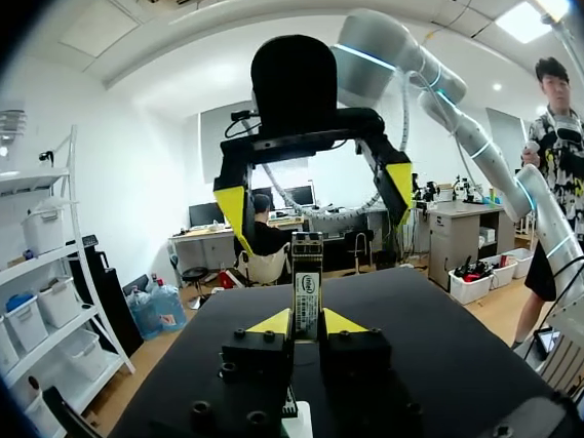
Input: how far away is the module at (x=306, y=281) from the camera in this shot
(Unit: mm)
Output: 117 millimeters.
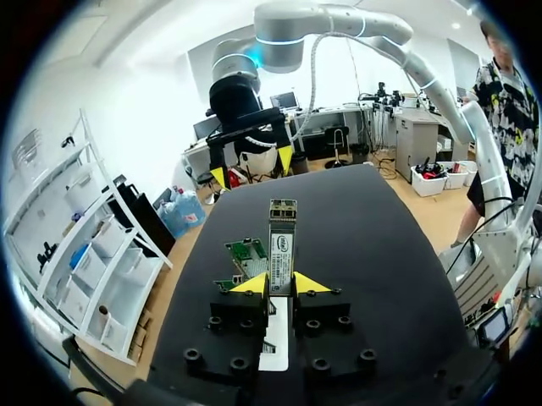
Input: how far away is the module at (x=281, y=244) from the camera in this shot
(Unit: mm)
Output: 103 millimeters.
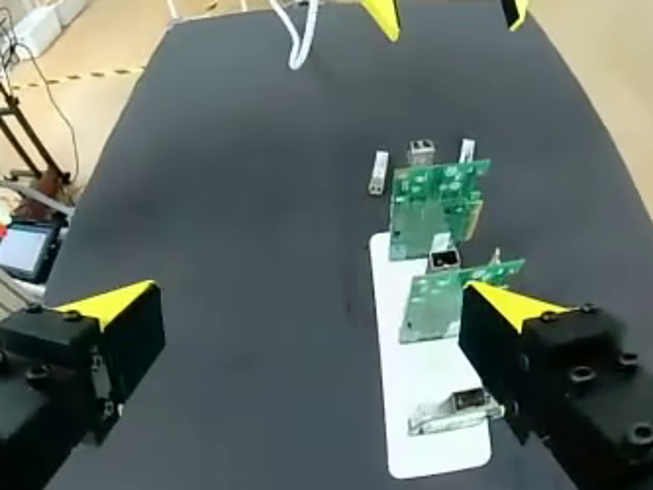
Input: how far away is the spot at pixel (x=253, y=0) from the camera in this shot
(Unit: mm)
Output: 2153 millimeters.
